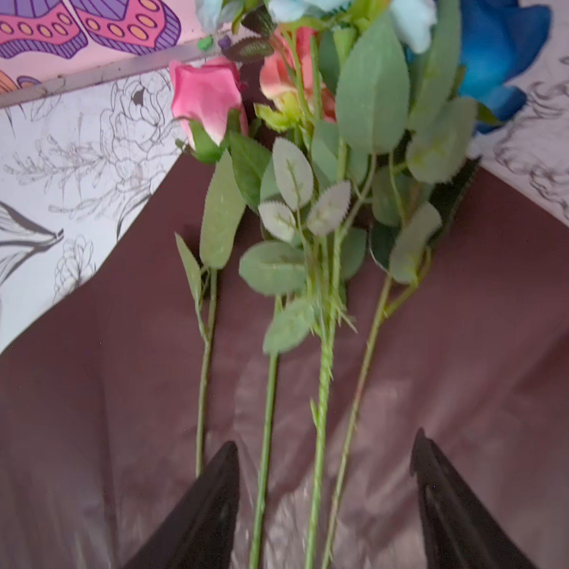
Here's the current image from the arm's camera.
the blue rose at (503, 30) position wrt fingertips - right by 8.0 cm, then up by 11.5 cm, then forward by 10.9 cm
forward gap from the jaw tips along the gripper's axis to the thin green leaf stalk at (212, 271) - 14.9 cm
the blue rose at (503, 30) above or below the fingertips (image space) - above
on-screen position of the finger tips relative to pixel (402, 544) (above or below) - above
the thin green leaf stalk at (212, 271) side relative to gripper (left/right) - left
